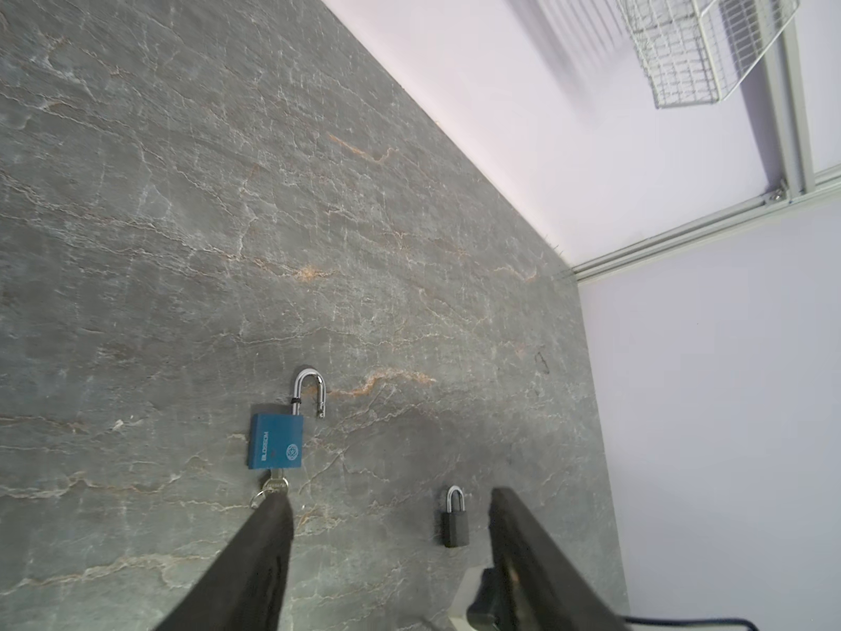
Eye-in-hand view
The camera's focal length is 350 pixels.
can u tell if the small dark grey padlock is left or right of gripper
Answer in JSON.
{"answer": "right"}
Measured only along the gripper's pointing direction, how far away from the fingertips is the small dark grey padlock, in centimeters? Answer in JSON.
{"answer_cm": 16.5}
